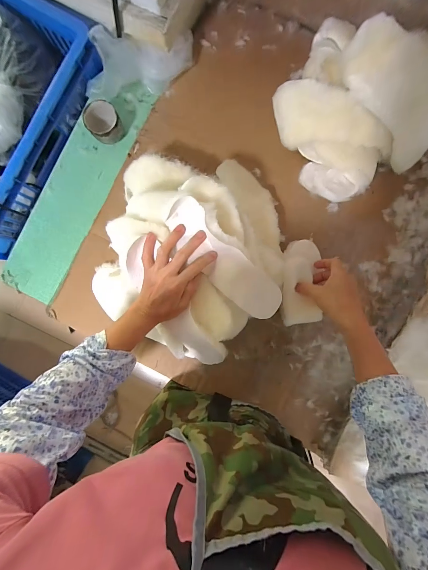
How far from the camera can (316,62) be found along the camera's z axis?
410mm

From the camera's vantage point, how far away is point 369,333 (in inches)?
13.99

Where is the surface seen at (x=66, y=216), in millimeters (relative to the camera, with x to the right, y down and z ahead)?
(-306, -142, 528)

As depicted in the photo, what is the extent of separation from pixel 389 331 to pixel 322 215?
0.243 metres

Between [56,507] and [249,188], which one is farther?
[249,188]

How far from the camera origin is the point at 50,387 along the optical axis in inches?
12.19

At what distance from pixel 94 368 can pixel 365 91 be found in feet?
1.838

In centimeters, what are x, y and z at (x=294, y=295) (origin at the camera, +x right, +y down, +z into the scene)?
(14.4, 1.9, 45.5)

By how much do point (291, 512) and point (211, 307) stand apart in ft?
0.836

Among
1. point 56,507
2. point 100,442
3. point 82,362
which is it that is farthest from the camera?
point 100,442

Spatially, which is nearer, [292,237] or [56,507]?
[56,507]

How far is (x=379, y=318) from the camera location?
0.472 metres

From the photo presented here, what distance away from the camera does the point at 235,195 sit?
44.2cm

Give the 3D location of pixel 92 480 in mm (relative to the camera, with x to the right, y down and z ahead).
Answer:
(-93, 149, 193)

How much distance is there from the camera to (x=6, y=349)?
1270 mm

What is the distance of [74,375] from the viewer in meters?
0.326

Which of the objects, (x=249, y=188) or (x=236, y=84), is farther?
(x=236, y=84)

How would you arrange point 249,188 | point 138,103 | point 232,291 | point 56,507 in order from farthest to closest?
1. point 138,103
2. point 249,188
3. point 232,291
4. point 56,507

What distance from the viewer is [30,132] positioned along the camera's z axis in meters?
0.455

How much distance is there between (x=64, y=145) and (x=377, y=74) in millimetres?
567

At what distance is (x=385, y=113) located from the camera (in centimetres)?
40.1

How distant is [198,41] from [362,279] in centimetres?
56.7

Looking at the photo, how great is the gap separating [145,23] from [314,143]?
0.346 metres
